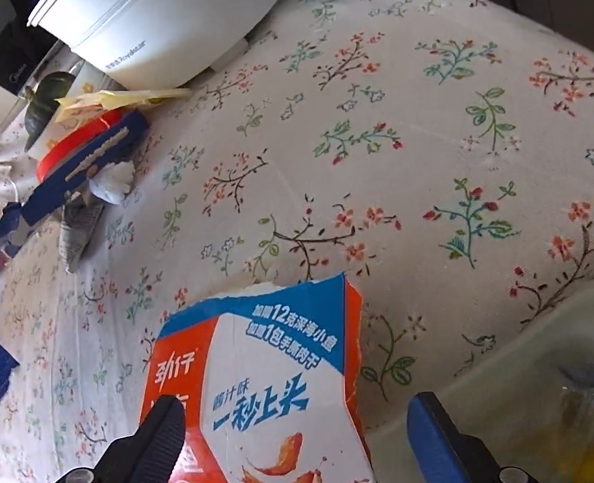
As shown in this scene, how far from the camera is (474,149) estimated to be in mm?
158

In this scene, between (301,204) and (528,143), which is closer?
(528,143)

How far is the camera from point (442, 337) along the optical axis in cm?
12.9

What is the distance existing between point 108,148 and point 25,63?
0.357 m

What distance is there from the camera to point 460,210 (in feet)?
0.488

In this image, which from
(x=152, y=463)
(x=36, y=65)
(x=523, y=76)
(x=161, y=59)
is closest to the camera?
(x=152, y=463)

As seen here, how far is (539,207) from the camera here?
0.128 metres

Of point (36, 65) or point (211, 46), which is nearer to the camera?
point (211, 46)

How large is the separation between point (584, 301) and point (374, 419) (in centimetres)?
9.4

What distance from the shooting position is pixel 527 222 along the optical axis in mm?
129

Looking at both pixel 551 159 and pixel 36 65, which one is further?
pixel 36 65

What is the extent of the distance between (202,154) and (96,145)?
0.343 feet

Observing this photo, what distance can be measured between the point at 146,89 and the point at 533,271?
349 mm

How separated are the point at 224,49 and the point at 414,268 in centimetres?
26.2

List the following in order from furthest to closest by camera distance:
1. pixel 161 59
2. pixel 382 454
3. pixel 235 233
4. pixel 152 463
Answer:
pixel 161 59, pixel 235 233, pixel 382 454, pixel 152 463

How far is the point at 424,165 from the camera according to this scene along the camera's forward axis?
17.0 centimetres

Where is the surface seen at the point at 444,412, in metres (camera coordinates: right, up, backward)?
(0.042, -0.047, -0.089)

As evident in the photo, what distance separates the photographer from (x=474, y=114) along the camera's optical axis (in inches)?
6.48

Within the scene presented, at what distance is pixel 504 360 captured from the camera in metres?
0.108

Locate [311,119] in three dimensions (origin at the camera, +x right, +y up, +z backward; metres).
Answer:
(0.009, 0.076, -0.219)

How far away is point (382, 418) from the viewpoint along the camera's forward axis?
4.99 inches

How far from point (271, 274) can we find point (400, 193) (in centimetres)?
7.7

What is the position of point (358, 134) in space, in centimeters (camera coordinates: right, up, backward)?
(3.4, 6.1, -19.7)
